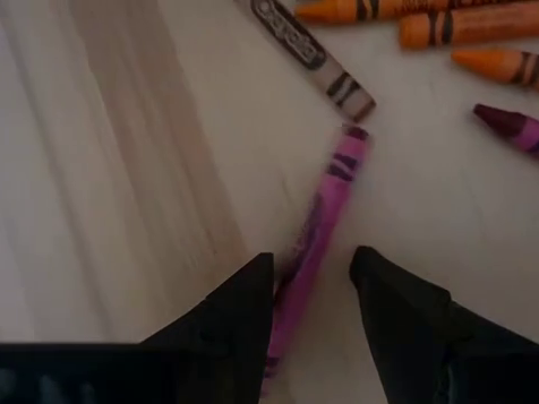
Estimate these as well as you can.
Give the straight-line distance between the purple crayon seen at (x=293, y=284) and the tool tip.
About 1.2 cm
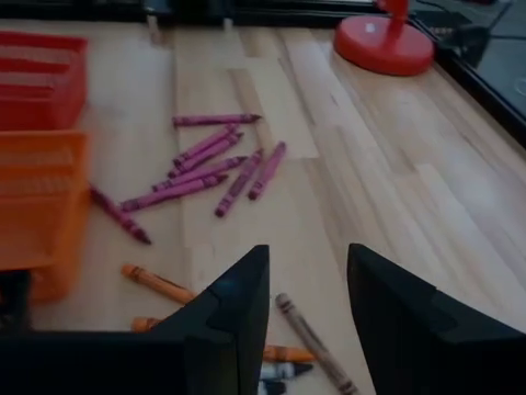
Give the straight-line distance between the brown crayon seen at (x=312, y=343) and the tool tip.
About 13.6 cm
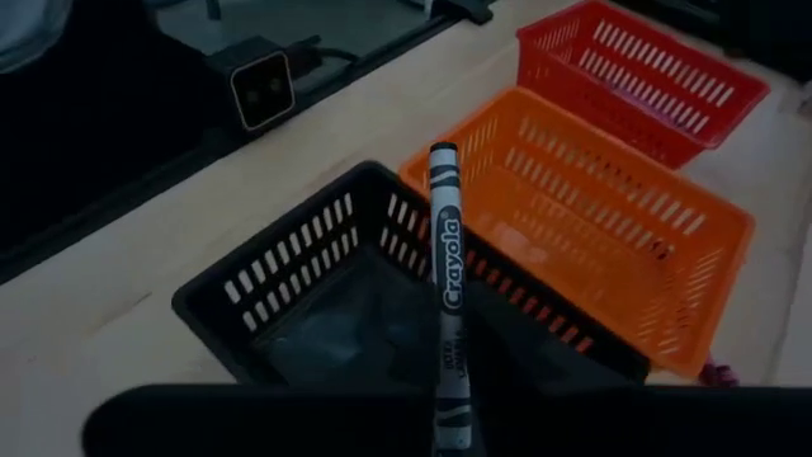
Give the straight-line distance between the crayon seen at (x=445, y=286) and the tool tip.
About 1.1 cm
